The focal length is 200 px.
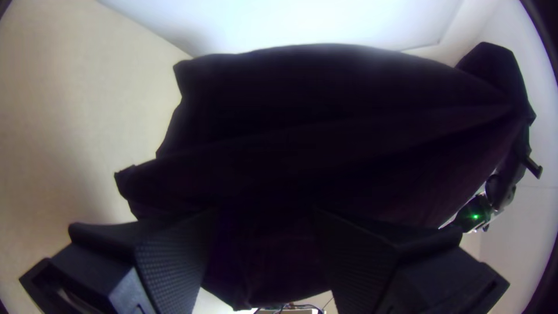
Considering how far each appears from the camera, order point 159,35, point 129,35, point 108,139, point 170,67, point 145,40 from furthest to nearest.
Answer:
point 159,35, point 170,67, point 145,40, point 129,35, point 108,139

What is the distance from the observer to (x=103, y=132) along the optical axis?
0.766ft

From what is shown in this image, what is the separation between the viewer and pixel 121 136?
0.268 meters

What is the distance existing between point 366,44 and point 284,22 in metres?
0.491

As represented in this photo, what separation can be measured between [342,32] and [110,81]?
2.817ft

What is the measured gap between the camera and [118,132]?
263 millimetres

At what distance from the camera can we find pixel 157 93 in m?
0.368

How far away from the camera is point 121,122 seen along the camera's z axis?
0.271 metres

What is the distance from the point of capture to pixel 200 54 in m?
0.686

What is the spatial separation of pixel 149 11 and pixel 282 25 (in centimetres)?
47.0

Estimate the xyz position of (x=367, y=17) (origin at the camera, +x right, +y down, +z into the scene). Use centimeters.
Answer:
(41.9, -59.0, 58.6)

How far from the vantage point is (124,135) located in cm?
27.4

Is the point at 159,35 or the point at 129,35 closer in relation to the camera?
the point at 129,35

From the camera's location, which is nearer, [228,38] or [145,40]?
[145,40]

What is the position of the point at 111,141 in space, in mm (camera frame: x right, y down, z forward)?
(-241, -31, 248)

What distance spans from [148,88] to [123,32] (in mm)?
153

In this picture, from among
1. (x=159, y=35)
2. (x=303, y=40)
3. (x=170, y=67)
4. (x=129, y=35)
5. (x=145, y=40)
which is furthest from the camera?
(x=303, y=40)

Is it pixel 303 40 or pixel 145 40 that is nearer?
pixel 145 40

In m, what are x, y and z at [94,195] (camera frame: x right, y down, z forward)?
(-0.235, 0.048, 0.199)

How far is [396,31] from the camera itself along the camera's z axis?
0.674 metres

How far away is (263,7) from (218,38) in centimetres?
20.3

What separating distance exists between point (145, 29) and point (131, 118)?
25.9cm

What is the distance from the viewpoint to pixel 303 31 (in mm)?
674
